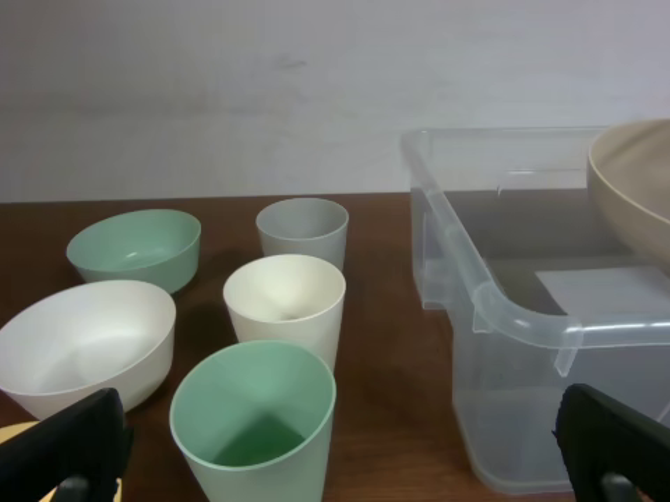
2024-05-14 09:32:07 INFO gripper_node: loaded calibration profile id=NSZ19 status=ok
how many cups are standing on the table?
There are three cups.

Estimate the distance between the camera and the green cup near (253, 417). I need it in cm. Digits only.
26.6

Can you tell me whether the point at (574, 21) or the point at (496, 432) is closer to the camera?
point at (496, 432)

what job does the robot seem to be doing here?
sorting or putting away cups and bowls

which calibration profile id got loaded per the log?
NSZ19

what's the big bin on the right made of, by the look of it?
It looks like clear, slightly cloudy plastic.

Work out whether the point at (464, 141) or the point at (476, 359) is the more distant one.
point at (464, 141)

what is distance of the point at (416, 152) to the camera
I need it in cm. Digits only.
34.3

